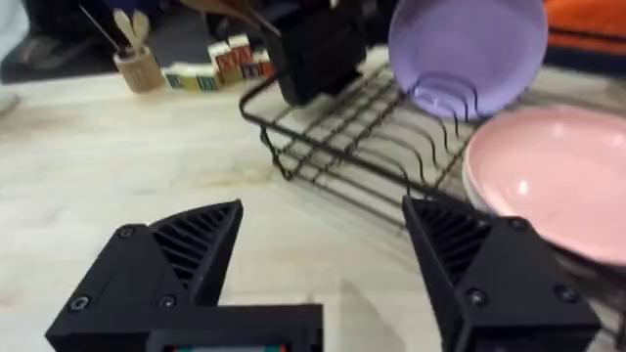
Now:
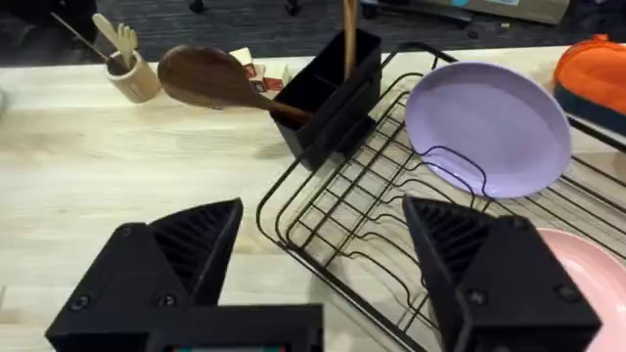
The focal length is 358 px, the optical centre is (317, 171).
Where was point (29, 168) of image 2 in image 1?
[24, 143]
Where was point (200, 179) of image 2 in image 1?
[190, 136]
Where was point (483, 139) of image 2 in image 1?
[464, 56]
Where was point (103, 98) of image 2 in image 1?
[110, 93]
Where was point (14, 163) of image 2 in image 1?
[10, 141]
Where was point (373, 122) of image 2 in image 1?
[359, 72]
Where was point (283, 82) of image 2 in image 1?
hidden
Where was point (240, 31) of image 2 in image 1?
hidden
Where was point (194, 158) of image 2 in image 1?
[187, 123]
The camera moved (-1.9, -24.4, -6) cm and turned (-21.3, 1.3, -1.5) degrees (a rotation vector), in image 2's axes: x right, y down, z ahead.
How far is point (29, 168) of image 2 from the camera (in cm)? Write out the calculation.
In image 1: (24, 143)
Lens distortion: small
With the camera's turn undone = (24, 143) rotated by (21.3, -1.3, 1.5) degrees = (-21, -13)
Disparity in y = -13 − 168 = -181 px
Pixels from centre = -13 − 171 = -184 px
Depth = (focal length × move down − pixels from centre × move ahead) / disparity = (358 × (-24.4) − (-184) × (-6)) / (-181) = (-8735.2 − 1104) / (-181) = -9839.2 / (-181) = 54.4 cm
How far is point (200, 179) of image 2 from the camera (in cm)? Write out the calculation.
In image 1: (190, 136)
Lens distortion: small
With the camera's turn undone = (190, 136) rotated by (21.3, -1.3, 1.5) degrees = (168, -16)
Disparity in y = -16 − 179 = -195 px
Pixels from centre = -16 − 171 = -187 px
Depth = (focal length × move down − pixels from centre × move ahead) / disparity = (358 × (-24.4) − (-187) × (-6)) / (-195) = (-8735.2 − 1122) / (-195) = -9857.2 / (-195) = 50.5 cm
